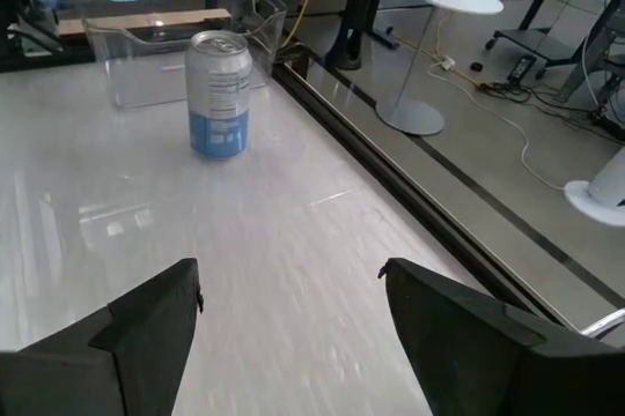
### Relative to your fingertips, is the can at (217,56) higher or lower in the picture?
The can at (217,56) is higher in the picture.

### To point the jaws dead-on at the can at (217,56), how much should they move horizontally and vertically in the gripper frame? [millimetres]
Move the gripper 51 mm to the left and 68 mm up.

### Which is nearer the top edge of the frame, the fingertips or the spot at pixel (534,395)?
The fingertips are nearer the top of the frame than the spot at pixel (534,395).

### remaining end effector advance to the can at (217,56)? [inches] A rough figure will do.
11 in more.

